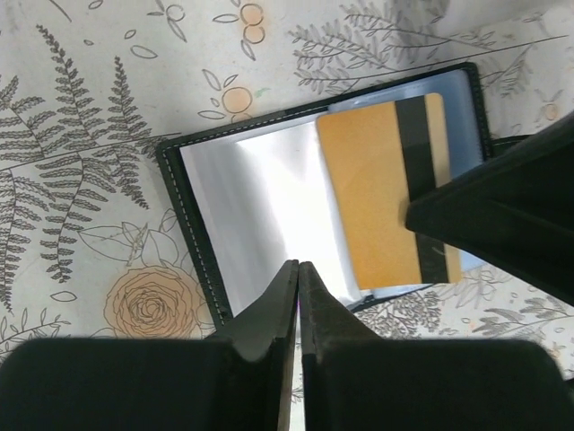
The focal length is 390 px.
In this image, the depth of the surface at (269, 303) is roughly 10.0 centimetres.
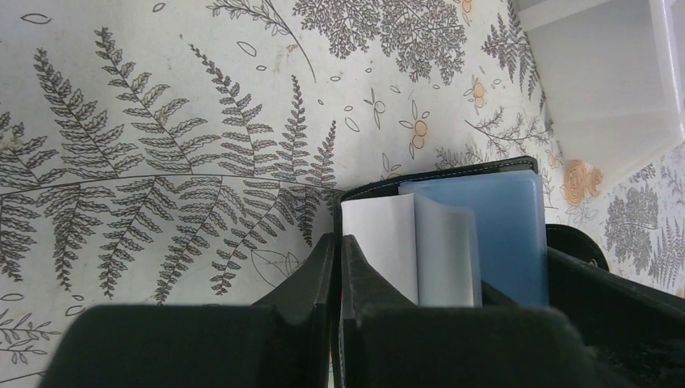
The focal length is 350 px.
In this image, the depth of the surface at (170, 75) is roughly 12.9 centimetres.
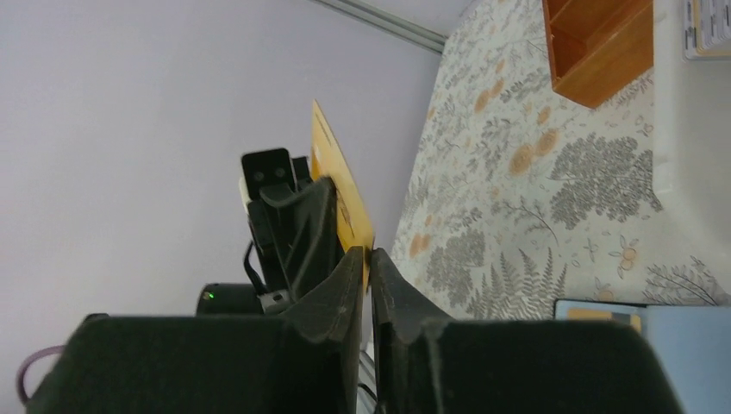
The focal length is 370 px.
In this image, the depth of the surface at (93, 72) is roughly 70.2 centimetres.
